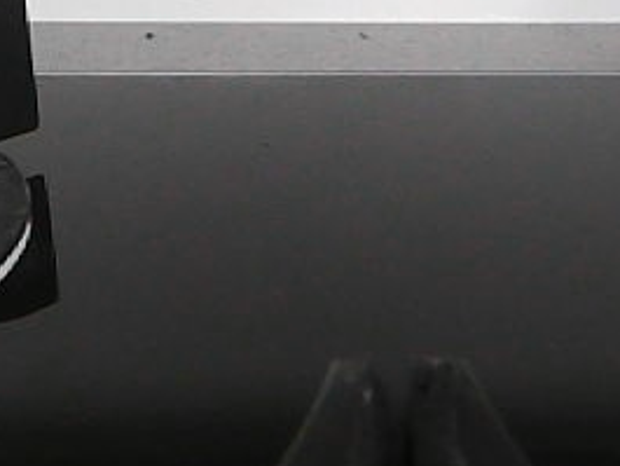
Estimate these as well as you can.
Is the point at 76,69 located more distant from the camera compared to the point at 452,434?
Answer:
Yes.
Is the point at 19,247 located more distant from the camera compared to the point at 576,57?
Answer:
No.
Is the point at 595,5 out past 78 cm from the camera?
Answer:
No.
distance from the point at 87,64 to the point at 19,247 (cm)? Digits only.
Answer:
18.5
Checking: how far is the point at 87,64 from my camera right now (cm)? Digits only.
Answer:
51.7
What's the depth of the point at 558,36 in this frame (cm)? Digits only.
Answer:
53.9
